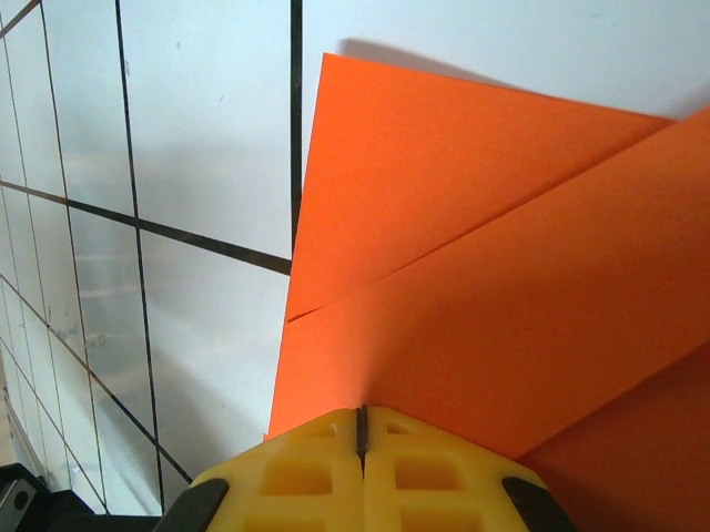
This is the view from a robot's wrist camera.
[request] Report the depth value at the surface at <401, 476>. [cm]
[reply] Estimated at 7.1 centimeters.
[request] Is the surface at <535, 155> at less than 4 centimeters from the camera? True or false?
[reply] false
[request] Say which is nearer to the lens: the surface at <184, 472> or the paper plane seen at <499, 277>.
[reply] The paper plane seen at <499, 277> sits closer.
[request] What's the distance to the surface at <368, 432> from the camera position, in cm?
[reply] Roughly 7.7 centimeters.
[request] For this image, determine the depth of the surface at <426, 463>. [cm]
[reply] Looks like 7.1 centimeters.
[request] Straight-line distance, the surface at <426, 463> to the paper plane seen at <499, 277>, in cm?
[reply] I get 3.2 centimeters.
